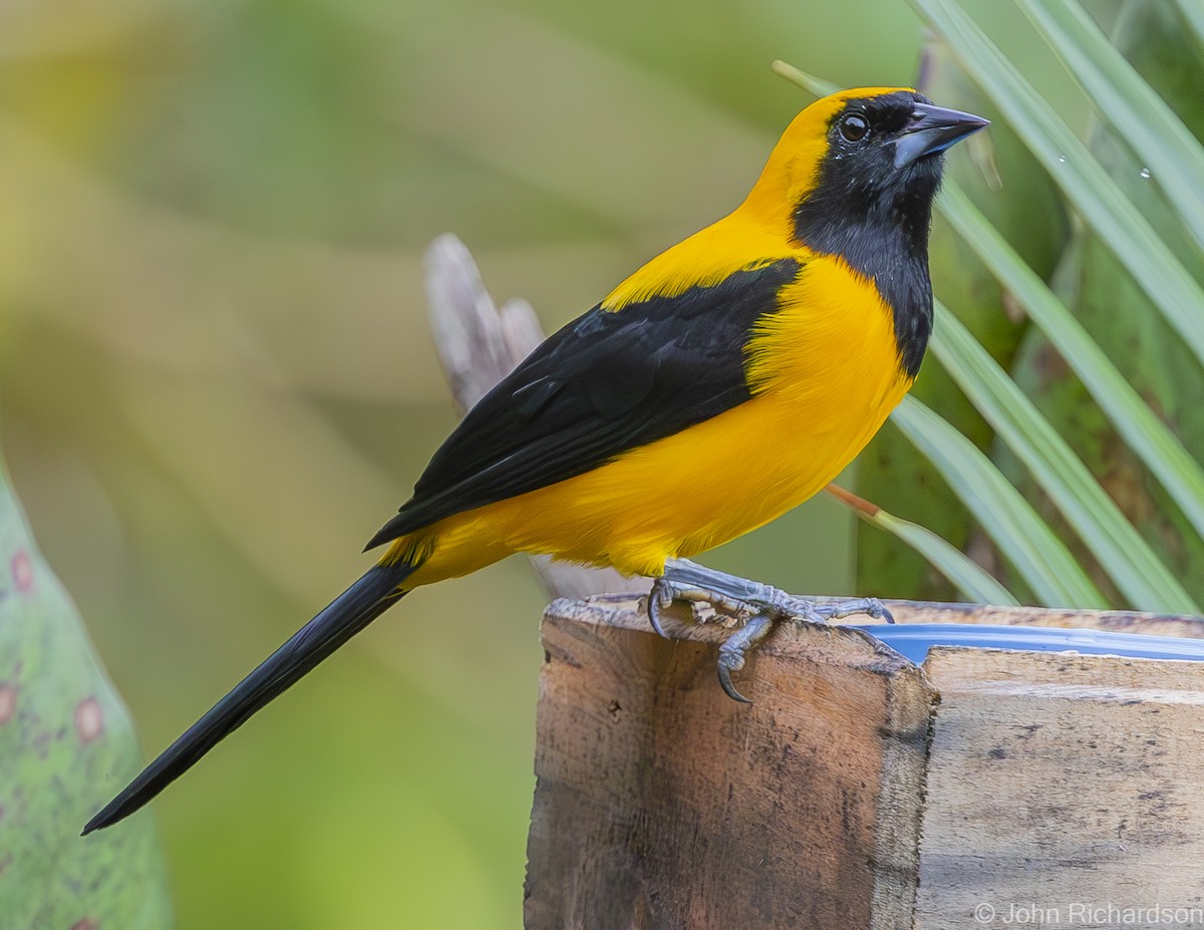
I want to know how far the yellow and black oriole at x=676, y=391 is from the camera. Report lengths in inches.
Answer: 15 inches
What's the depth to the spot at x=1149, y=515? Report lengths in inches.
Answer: 18 inches
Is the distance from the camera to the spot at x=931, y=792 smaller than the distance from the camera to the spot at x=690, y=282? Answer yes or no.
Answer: yes
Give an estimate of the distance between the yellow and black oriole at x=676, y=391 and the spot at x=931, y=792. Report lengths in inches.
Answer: 5 inches
